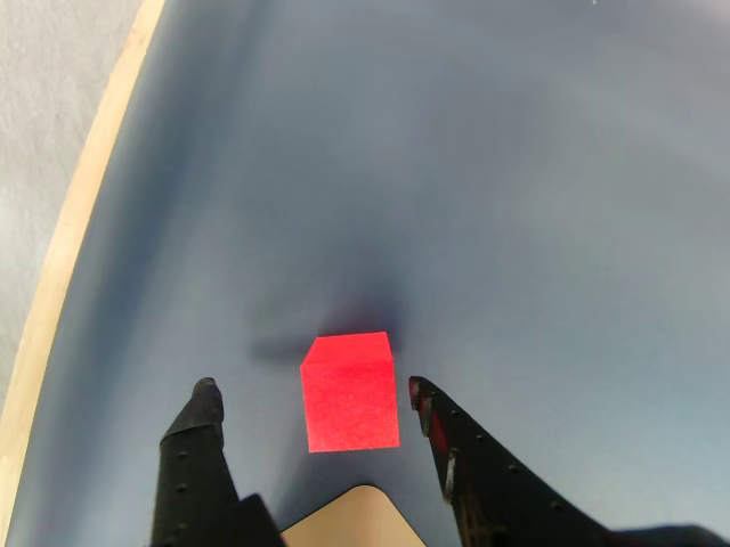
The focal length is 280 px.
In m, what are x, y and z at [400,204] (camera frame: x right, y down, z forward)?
(0.020, -0.031, 0.127)

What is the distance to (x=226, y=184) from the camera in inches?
4.97

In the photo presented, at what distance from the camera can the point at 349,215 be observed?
127mm

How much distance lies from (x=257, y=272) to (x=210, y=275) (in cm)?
2.2

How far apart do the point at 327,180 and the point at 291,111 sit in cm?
3.3

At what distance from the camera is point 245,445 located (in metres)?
0.140

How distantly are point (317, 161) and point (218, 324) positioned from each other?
0.292ft

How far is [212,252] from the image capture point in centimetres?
13.0

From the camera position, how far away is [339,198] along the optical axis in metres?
0.126

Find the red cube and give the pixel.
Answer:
[349,391]

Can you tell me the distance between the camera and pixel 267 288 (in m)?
0.132

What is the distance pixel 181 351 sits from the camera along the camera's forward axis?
0.134 metres

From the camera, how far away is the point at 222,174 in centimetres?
12.6

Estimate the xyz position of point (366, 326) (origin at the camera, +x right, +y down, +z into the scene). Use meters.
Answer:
(0.005, 0.026, 0.134)

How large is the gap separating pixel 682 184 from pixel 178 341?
0.804 ft
